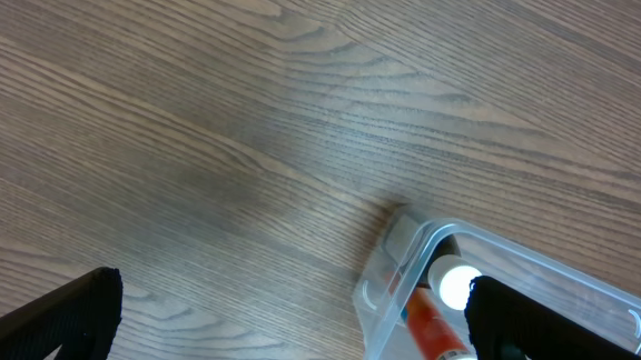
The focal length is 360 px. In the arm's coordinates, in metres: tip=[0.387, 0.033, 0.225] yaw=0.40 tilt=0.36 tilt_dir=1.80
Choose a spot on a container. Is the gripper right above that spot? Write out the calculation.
Container: pixel (604, 309)
Where the gripper would land: (276, 172)
Offset right in the picture ≈ 0.329 m
Offset up in the picture ≈ -0.138 m
Picture right, in the arm's axes = (cos(yaw), sin(yaw)) = (cos(0.40), sin(0.40)) = (0.921, 0.389)
Picture up, in the arm's axes = (-sin(yaw), cos(yaw)) = (-0.389, 0.921)
Move = offset right × picture right + offset up × picture up = 0.329 × (0.921, 0.389) + (-0.138) × (-0.389, 0.921) = (0.357, 0.001) m
Target = tip + move = (0.387, 0.033) + (0.357, 0.001) = (0.744, 0.034) m
Length of the move = √(0.357² + 0.001²) = 0.357 m
Lined up (within 0.02 m)? 0.357 ≥ 0.02, so no
